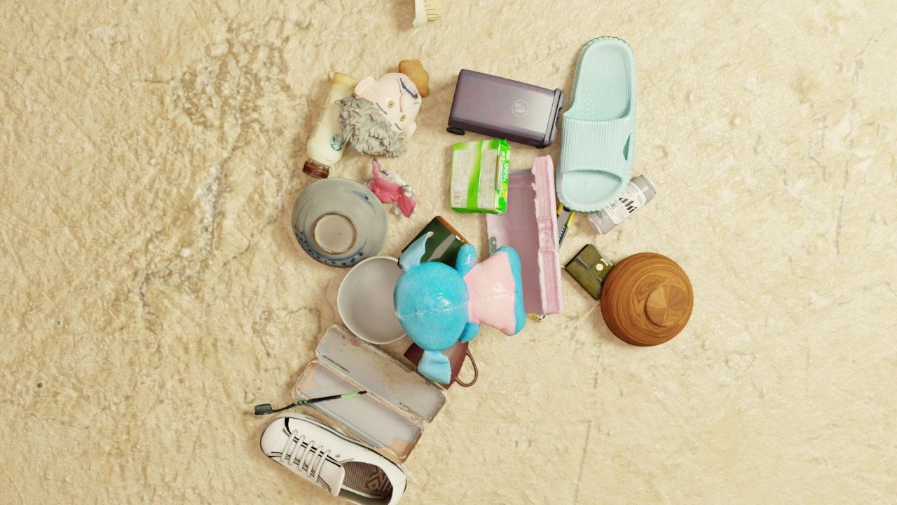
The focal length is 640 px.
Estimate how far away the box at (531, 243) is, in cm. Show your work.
Endpoints: (535, 157), (546, 314)
True size ≈ 23.7 cm
Size in the image = √((546 − 535)² + (314 − 157)²) = 157 px
Distance from the camera = focal length × true size / size in the image = 640 × 23.7 / 157 = 96.6 cm
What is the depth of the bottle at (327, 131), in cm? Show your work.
Endpoints: (352, 78), (313, 177)
True size ≈ 16.4 cm
Size in the image = √((352 − 313)² + (177 − 78)²) = 106 px
Distance from the camera = focal length × true size / size in the image = 640 × 16.4 / 106 = 99.0 cm
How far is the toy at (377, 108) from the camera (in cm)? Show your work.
Endpoints: (400, 61), (400, 155)
True size ≈ 14.1 cm
Size in the image = 155 − 61 = 94 px
Distance from the camera = focal length × true size / size in the image = 640 × 14.1 / 94 = 96.0 cm
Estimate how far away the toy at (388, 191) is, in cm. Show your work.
Endpoints: (374, 158), (411, 217)
True size ≈ 10.8 cm
Size in the image = √((411 − 374)² + (217 − 158)²) = 70 px
Distance from the camera = focal length × true size / size in the image = 640 × 10.8 / 70 = 98.7 cm
